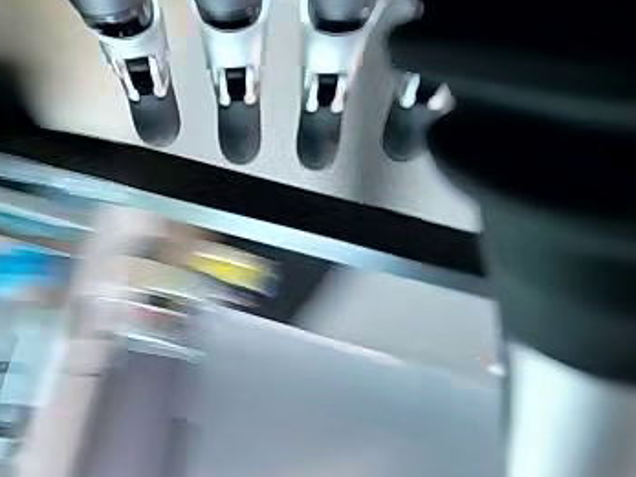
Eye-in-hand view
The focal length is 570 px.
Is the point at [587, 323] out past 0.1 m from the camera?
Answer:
No.
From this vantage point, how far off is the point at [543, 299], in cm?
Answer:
6 cm.
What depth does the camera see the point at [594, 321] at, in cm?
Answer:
6 cm.
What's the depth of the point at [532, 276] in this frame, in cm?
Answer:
6 cm.
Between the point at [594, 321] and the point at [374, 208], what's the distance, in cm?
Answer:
22 cm.
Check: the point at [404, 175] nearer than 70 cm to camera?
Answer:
Yes.
